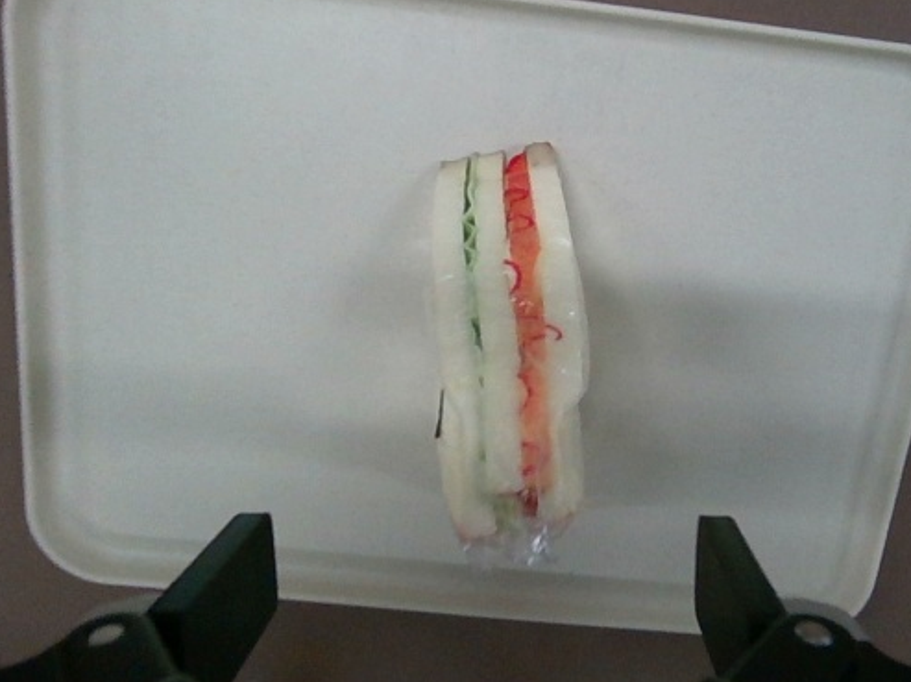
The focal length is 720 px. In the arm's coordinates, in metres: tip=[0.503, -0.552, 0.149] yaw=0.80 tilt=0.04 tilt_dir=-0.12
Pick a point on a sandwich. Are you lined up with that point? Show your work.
Sandwich: at (507, 339)
Where the gripper would land: (501, 410)
Error right in the image ~ 0.002 m
Error up in the image ~ 0.024 m
Image right, in the arm's axes = (cos(yaw), sin(yaw)) = (cos(0.80), sin(0.80)) = (0.697, 0.717)
Image up, in the arm's axes = (-sin(yaw), cos(yaw)) = (-0.717, 0.697)
Move = error right * image right + error up * image up = 0.002 * (0.697, 0.717) + 0.024 * (-0.717, 0.697) = (-0.016, 0.018) m
Goal = tip + move = (0.503, -0.552) + (-0.016, 0.018) = (0.487, -0.534) m
Distance to move = sqrt((-0.016)**2 + 0.018**2) = 0.024 m
Lined up (within 0.02 m)? 0.024 >= 0.02, so no
